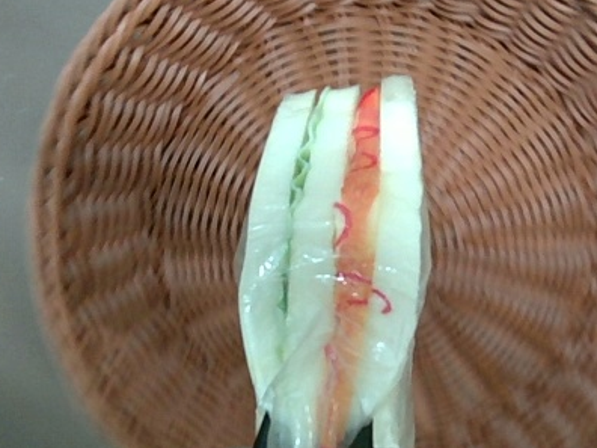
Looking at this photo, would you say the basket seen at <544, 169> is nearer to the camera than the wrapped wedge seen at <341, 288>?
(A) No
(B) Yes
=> A
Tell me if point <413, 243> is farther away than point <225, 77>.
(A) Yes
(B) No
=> B
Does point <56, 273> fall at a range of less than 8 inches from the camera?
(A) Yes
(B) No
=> B
